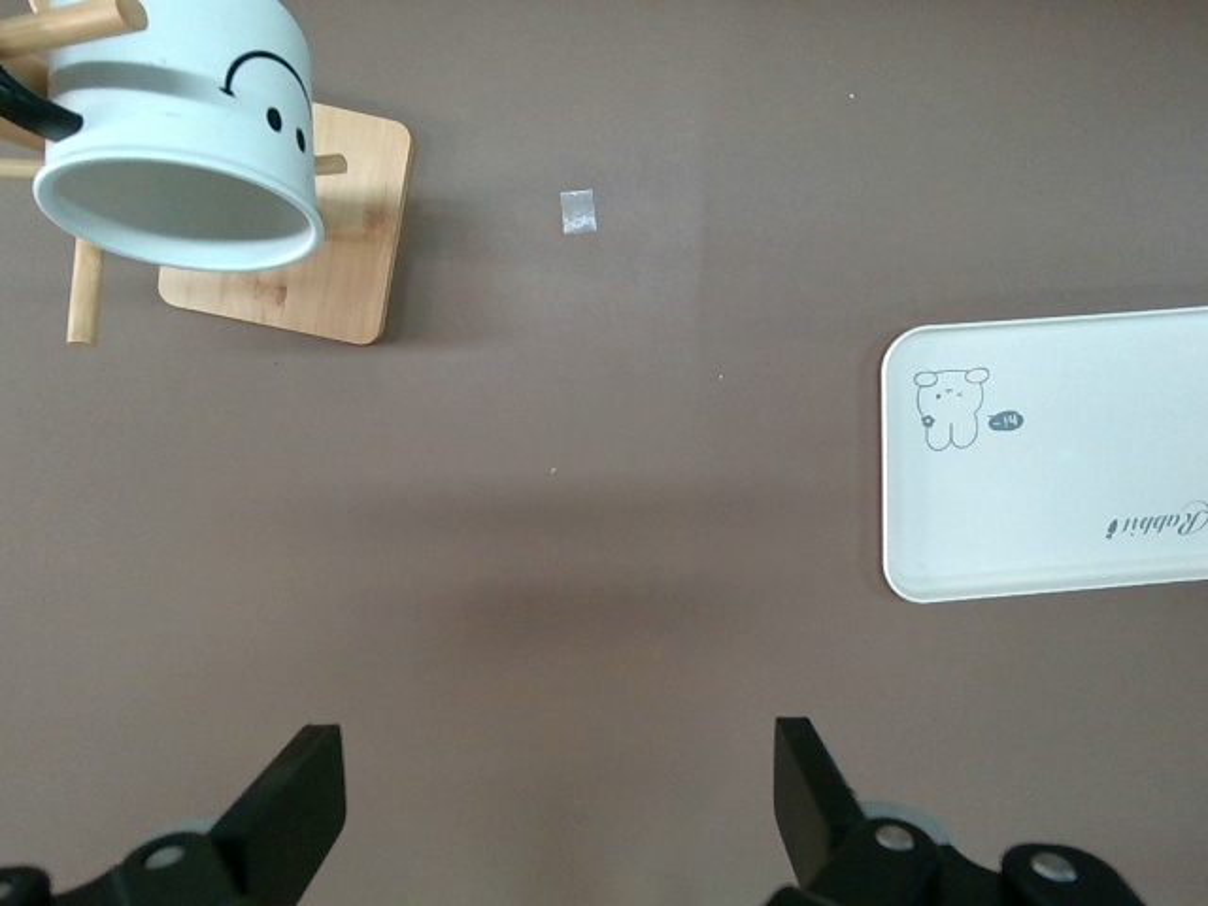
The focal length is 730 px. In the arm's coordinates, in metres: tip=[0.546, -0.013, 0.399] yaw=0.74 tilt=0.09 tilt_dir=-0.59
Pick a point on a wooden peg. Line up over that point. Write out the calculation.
Wooden peg: pixel (40, 33)
Spot straight below the gripper: (585, 450)
Offset right in the image: about -0.150 m
Offset up in the image: about 0.179 m
Image right, in the arm's axes = (cos(yaw), sin(yaw)) = (cos(0.74), sin(0.74)) = (0.738, 0.674)
Image up, in the arm's axes = (-sin(yaw), cos(yaw)) = (-0.674, 0.738)
Move = offset right * image right + offset up * image up = -0.150 * (0.738, 0.674) + 0.179 * (-0.674, 0.738) = (-0.231, 0.031) m
Goal = tip + move = (0.546, -0.013) + (-0.231, 0.031) = (0.315, 0.018) m
Distance to move = sqrt((-0.231)^2 + 0.031^2) = 0.233 m
Lined up already (within 0.02 m)? 0.233 >= 0.02, so no
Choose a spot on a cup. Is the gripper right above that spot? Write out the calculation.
Cup: pixel (178, 121)
Spot straight below the gripper: (585, 450)
Offset right in the image: about -0.128 m
Offset up in the image: about 0.162 m
Image right, in the arm's axes = (cos(yaw), sin(yaw)) = (cos(0.74), sin(0.74)) = (0.738, 0.674)
Image up, in the arm's axes = (-sin(yaw), cos(yaw)) = (-0.674, 0.738)
Move = offset right * image right + offset up * image up = -0.128 * (0.738, 0.674) + 0.162 * (-0.674, 0.738) = (-0.204, 0.033) m
Goal = tip + move = (0.546, -0.013) + (-0.204, 0.033) = (0.342, 0.020) m
Distance to move = sqrt((-0.204)^2 + 0.033^2) = 0.207 m
Lined up (within 0.02 m)? 0.207 >= 0.02, so no
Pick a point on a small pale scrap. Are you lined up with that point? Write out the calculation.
Small pale scrap: pixel (576, 202)
Spot straight below the gripper: (585, 450)
Offset right in the image: about -0.002 m
Offset up in the image: about 0.183 m
Image right, in the arm's axes = (cos(yaw), sin(yaw)) = (cos(0.74), sin(0.74)) = (0.738, 0.674)
Image up, in the arm's axes = (-sin(yaw), cos(yaw)) = (-0.674, 0.738)
Move = offset right * image right + offset up * image up = -0.002 * (0.738, 0.674) + 0.183 * (-0.674, 0.738) = (-0.125, 0.134) m
Goal = tip + move = (0.546, -0.013) + (-0.125, 0.134) = (0.421, 0.121) m
Distance to move = sqrt((-0.125)^2 + 0.134^2) = 0.183 m
Lined up (within 0.02 m)? 0.183 >= 0.02, so no
